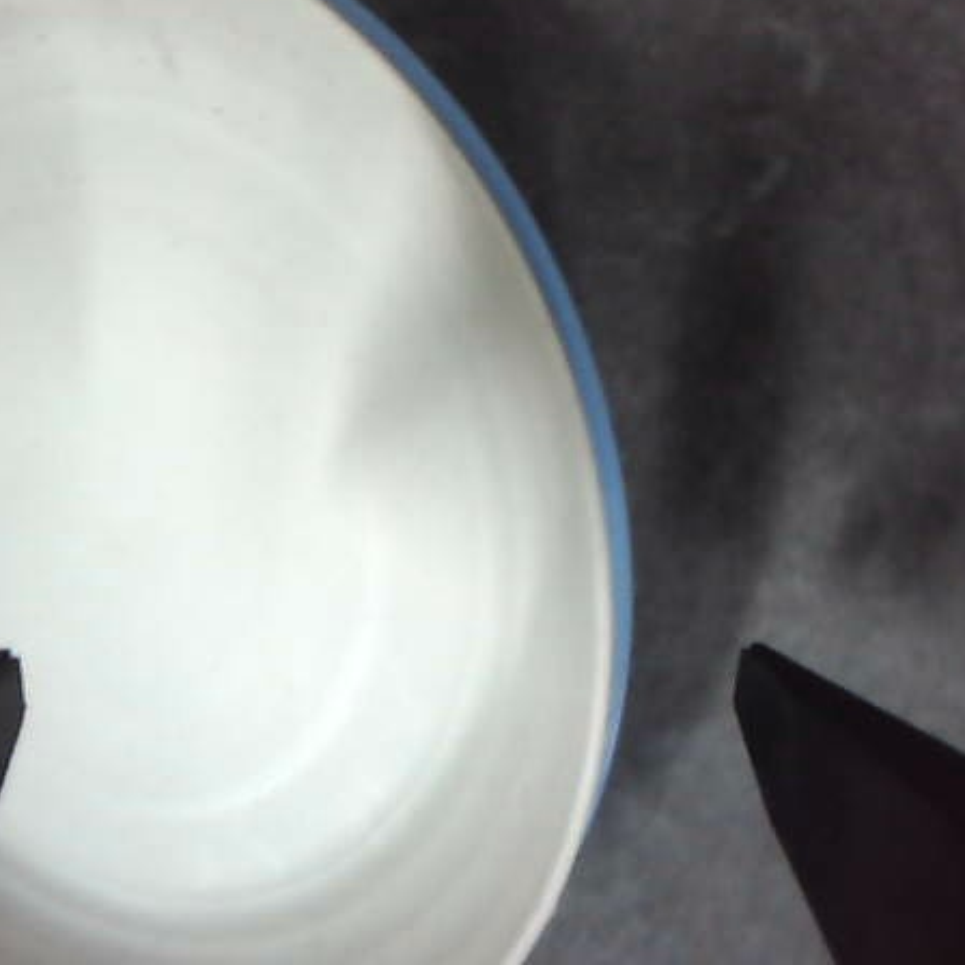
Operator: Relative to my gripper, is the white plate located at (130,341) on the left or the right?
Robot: Left.
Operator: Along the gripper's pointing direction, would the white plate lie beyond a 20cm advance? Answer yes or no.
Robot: No.
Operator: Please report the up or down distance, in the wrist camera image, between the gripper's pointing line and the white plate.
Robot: 2.5cm up.
